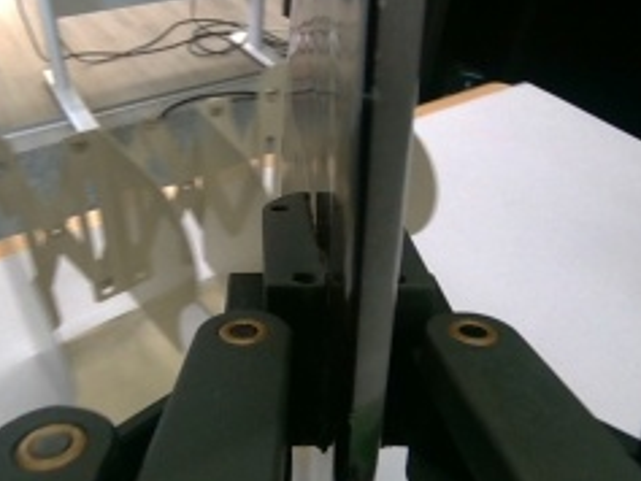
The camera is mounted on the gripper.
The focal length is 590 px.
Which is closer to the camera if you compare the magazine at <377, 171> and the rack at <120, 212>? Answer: Checking the magazine at <377, 171> against the rack at <120, 212>, the one with less depth is the magazine.
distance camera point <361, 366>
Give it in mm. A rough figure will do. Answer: The range from the camera to point <361, 366> is 71 mm.
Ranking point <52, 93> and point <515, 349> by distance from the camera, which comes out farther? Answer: From the camera's viewpoint, the farther of point <52, 93> and point <515, 349> is point <52, 93>.
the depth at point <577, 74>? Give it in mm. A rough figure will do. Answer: The camera is separated from point <577, 74> by 1590 mm.
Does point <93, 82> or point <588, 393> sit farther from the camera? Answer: Of point <93, 82> and point <588, 393>, the one sitting further away is point <93, 82>.
